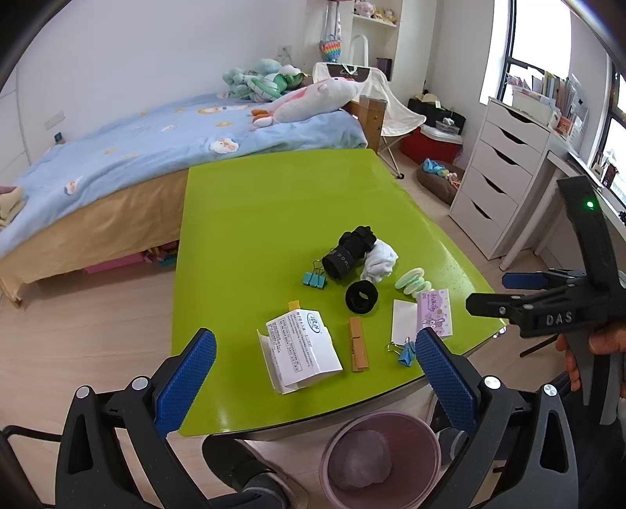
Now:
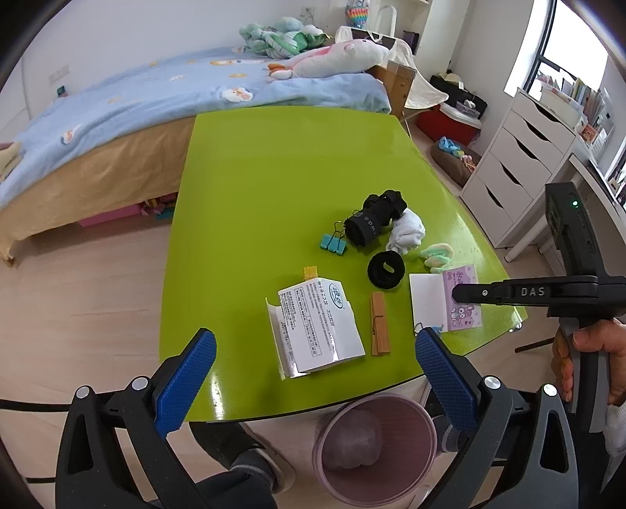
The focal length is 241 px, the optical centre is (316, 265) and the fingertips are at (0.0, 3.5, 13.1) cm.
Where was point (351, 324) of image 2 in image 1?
[329, 345]
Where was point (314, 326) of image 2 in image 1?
[295, 348]
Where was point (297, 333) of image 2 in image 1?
[282, 355]
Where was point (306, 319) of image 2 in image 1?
[289, 343]
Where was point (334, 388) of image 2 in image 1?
[321, 402]
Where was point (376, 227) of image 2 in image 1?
[349, 261]
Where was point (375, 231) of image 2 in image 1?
[349, 265]
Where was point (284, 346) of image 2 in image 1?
[275, 368]
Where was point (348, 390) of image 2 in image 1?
[333, 402]
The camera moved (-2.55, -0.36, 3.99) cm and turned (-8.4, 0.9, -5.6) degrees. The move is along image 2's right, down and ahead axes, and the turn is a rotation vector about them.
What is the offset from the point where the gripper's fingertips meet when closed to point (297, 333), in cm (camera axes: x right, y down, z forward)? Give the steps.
Same point in image 1: (282, 355)
Lens distortion: too large to triangulate
Depth by eye ≈ 16.7 cm
Right of the camera ≈ -1.3 cm
Down from the camera ≈ 4.9 cm
Offset = (right, down, depth) - fingertips = (-1.3, 4.9, 16.7) - (0.0, 3.5, 13.1) = (-1.3, 1.4, 3.6) cm
Would the fingertips close on that exact spot? no
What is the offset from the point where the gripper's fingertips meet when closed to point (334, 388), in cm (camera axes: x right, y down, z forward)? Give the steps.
Same point in image 1: (321, 402)
Lens distortion: too large to triangulate
Depth by eye ≈ 18.2 cm
Right of the camera ≈ 1.6 cm
Down from the camera ≈ 10.3 cm
Offset = (right, down, depth) - fingertips = (1.6, 10.3, 18.2) - (0.0, 3.5, 13.1) = (1.6, 6.8, 5.1) cm
Would the fingertips close on that exact spot? no
